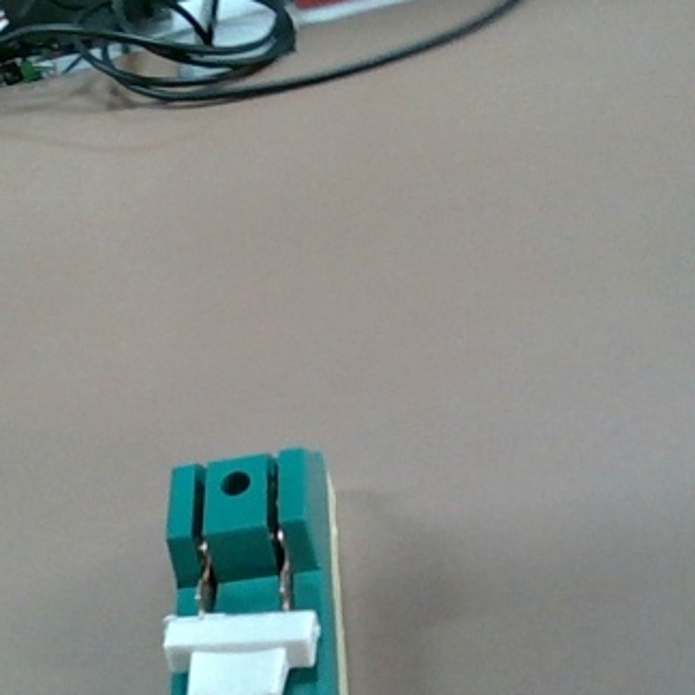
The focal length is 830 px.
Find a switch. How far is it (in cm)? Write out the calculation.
Location: (253, 668)
Edges: (170, 666), (342, 655)
Size in pixels = √((342 − 170)² + (666 − 655)²) = 172 px
Physical size ≈ 4.6 cm
Distance from the camera = focal length × physical size ÷ size in pixels = 830 × 4.6 ÷ 172 = 22.2 cm
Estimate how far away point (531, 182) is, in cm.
38.0
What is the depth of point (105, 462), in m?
0.323
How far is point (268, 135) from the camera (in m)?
0.461
